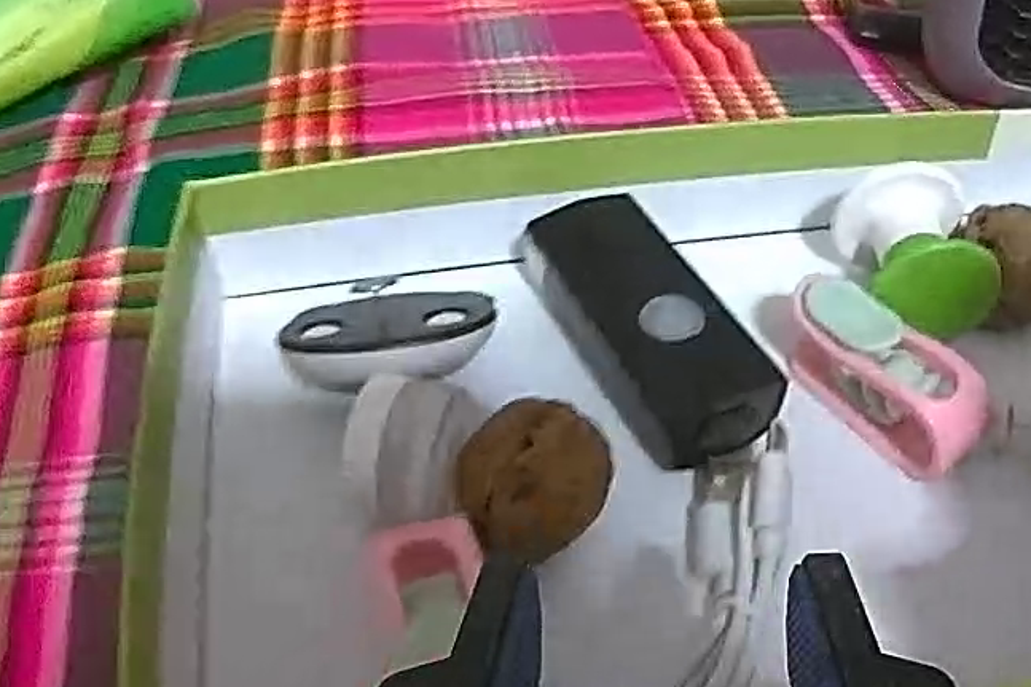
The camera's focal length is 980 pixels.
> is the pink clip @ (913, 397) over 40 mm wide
No.
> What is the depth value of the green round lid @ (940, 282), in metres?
Approximately 0.207 m.
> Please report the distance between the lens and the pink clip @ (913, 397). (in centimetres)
It's 18.8 cm away.
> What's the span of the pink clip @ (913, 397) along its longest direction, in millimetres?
around 48 mm
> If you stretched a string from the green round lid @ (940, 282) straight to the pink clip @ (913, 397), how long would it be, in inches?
Roughly 1.3 in in a straight line.
